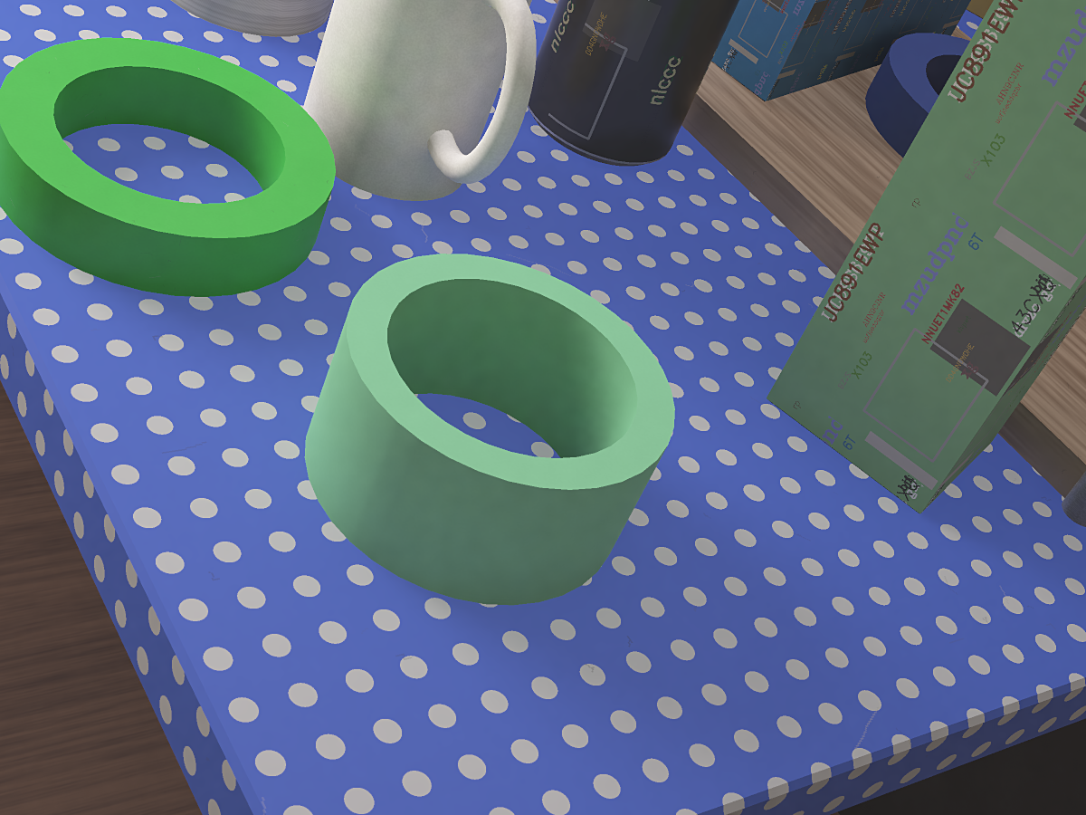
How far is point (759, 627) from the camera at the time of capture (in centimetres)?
50.2

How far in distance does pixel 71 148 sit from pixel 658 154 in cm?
23.9

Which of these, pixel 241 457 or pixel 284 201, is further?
pixel 284 201

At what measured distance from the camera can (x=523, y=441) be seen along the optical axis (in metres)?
0.528

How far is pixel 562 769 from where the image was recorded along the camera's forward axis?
435mm

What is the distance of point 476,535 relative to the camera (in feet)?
1.481

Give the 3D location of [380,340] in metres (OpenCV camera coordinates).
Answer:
(-0.046, -0.019, 0.463)

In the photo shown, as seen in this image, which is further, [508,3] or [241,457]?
[508,3]

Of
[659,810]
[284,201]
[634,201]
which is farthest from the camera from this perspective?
[634,201]

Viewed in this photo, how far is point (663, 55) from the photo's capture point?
63.9 centimetres

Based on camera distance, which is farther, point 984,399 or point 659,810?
point 984,399

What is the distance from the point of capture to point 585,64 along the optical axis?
2.124ft

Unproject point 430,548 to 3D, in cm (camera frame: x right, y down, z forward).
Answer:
(-3.1, 3.9, 45.7)

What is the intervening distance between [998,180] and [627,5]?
180 mm

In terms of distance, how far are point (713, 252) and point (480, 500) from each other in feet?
0.792

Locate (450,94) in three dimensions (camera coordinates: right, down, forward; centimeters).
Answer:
(-3.2, -10.9, 57.9)

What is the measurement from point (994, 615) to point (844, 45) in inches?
12.23

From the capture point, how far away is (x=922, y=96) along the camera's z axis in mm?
729

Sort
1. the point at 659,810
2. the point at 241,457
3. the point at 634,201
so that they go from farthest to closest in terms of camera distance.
the point at 634,201 > the point at 241,457 > the point at 659,810

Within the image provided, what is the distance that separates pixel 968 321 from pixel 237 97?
0.260 metres

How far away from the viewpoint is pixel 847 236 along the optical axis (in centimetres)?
66.4

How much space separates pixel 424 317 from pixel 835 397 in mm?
156

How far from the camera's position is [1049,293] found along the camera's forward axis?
1.684 ft
